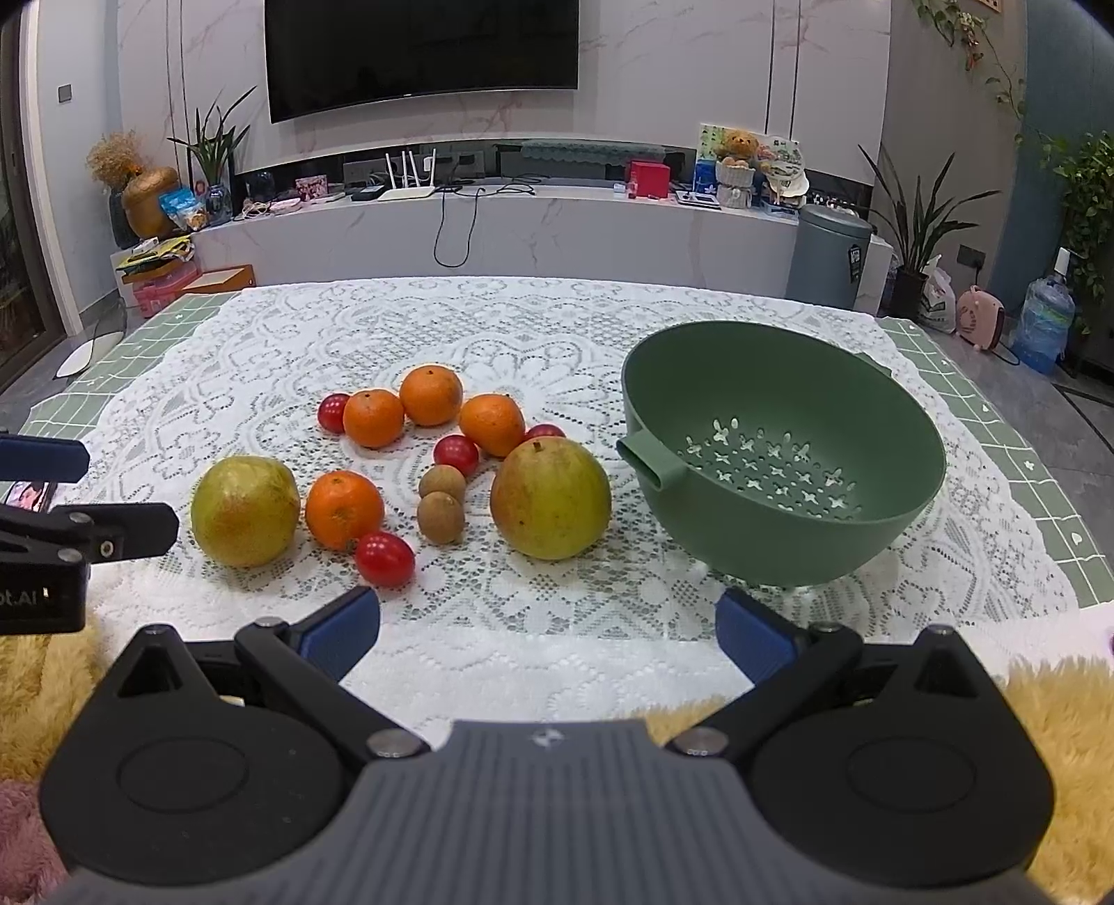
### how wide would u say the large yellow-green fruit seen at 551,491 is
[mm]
61 mm

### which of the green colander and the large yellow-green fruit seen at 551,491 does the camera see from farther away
The green colander

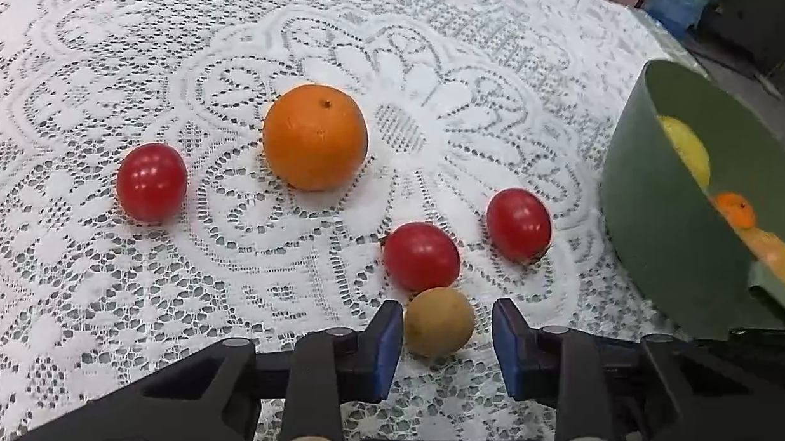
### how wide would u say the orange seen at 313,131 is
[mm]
45 mm

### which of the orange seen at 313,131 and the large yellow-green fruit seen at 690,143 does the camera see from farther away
The large yellow-green fruit

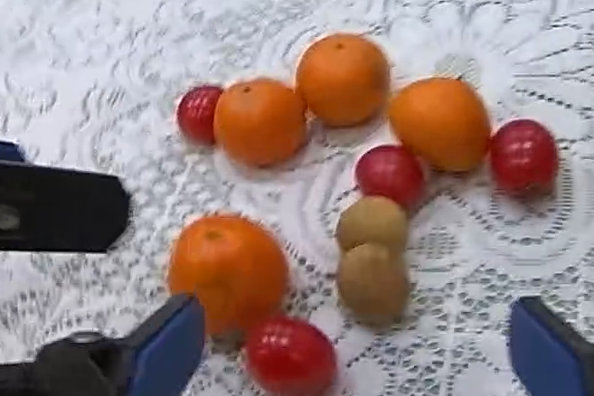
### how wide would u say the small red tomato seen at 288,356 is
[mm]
33 mm

